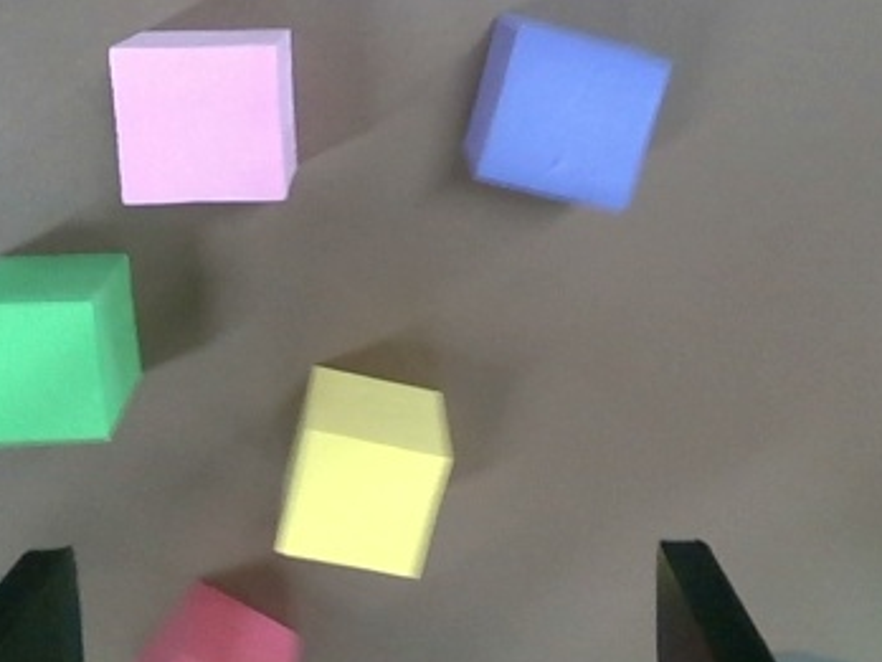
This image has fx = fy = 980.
If a spotlight sweeping sideways lit the yellow cube at 368,467 first and then the green block at 41,353, which way was it moving, right or left?
[A] left
[B] right
=> [A] left
After a pan to centre the pink block at 201,97 that goes twice as far as needed, on which side of centre does the pink block at 201,97 end up, left or right?
[A] right
[B] left
=> [A] right
Which direction in the picture, right or left, would the green block at 41,353 travel if it were pushed directly toward the gripper?
[A] right
[B] left
=> [A] right
Does the pink block at 201,97 fall inside the left half of the frame?
[A] yes
[B] no
=> [A] yes
